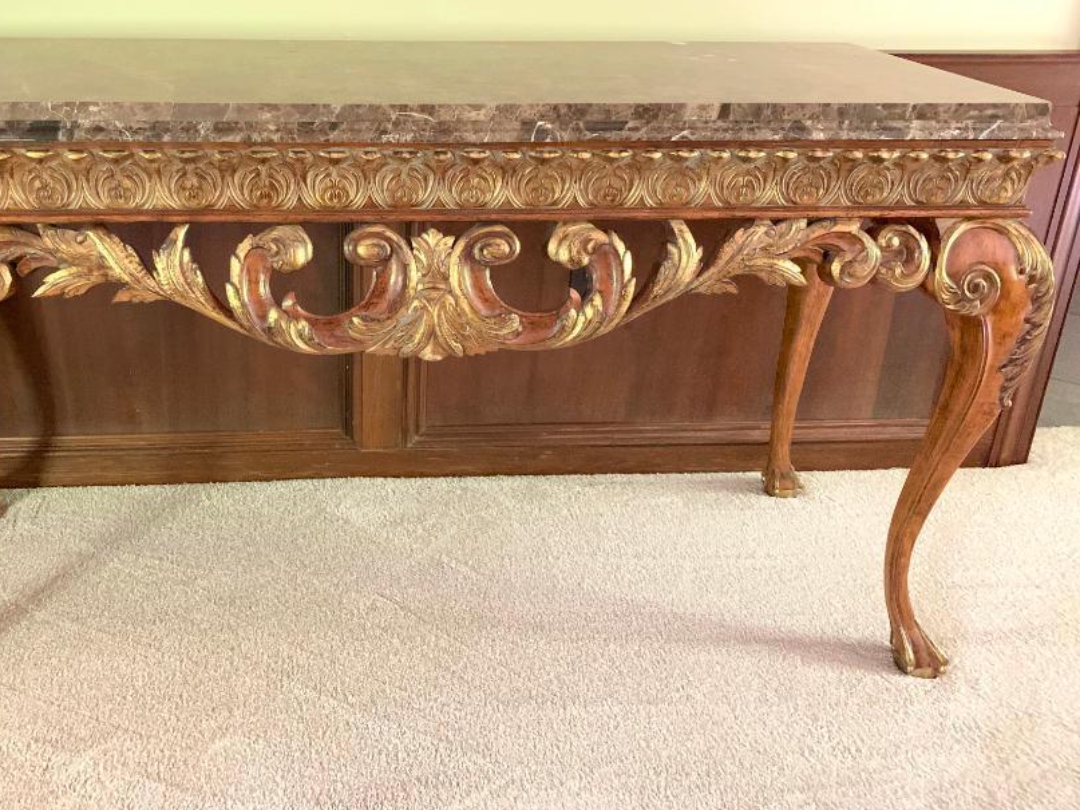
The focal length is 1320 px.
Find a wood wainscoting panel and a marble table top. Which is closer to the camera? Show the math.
Wood wainscoting panel: at (685, 367), depth: about 263.9 cm
Marble table top: at (378, 98), depth: about 175.5 cm
Depths: 175.5 < 263.9
Closer to the camera: marble table top
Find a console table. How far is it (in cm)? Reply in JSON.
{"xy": [387, 155], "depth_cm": 177.0}
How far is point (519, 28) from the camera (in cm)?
236.9
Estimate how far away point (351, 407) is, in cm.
261.6
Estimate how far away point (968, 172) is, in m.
1.84
